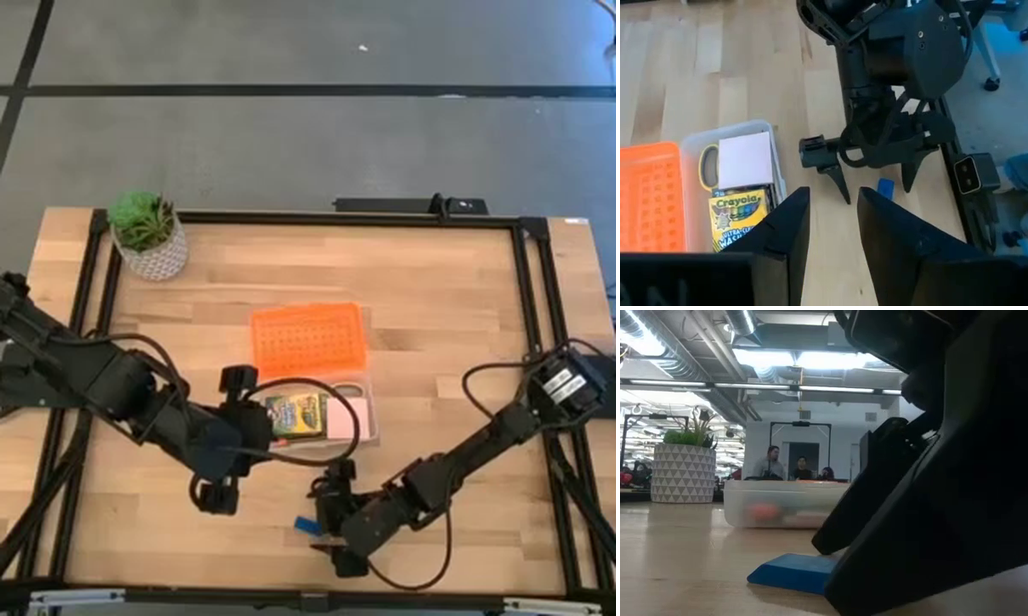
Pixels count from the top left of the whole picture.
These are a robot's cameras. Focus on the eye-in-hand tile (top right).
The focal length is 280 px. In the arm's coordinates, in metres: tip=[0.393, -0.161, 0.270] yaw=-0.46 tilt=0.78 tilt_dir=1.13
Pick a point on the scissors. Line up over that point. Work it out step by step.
Scissors: pixel (708, 166)
Where the gripper would land: (823, 258)
Gap right in the picture ≈ -0.163 m
Gap up in the picture ≈ 0.128 m
Picture right, in the arm's axes = (cos(yaw), sin(yaw)) = (cos(-0.46), sin(-0.46)) = (0.896, -0.444)
Picture up, in the arm's axes = (-sin(yaw), cos(yaw)) = (0.444, 0.896)
Move = gap right · picture right + gap up · picture up = -0.163 · (0.896, -0.444) + 0.128 · (0.444, 0.896) = (-0.089, 0.187) m
Target = tip + move = (0.393, -0.161) + (-0.089, 0.187) = (0.304, 0.026) m
Distance to move = √((-0.089)² + 0.187²) = 0.207 m
Lined up to begin with (within 0.02 m)? 0.207 ≥ 0.02, so no
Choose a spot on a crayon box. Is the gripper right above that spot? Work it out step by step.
Crayon box: pixel (738, 221)
Where the gripper would land: (823, 258)
Gap right in the picture ≈ -0.103 m
Gap up in the picture ≈ 0.042 m
Picture right, in the arm's axes = (cos(yaw), sin(yaw)) = (cos(-0.46), sin(-0.46)) = (0.896, -0.444)
Picture up, in the arm's axes = (-sin(yaw), cos(yaw)) = (0.444, 0.896)
Move = gap right · picture right + gap up · picture up = -0.103 · (0.896, -0.444) + 0.042 · (0.444, 0.896) = (-0.074, 0.083) m
Target = tip + move = (0.393, -0.161) + (-0.074, 0.083) = (0.319, -0.078) m
Distance to move = √((-0.074)² + 0.083²) = 0.111 m
Lined up (within 0.02 m)? 0.111 ≥ 0.02, so no
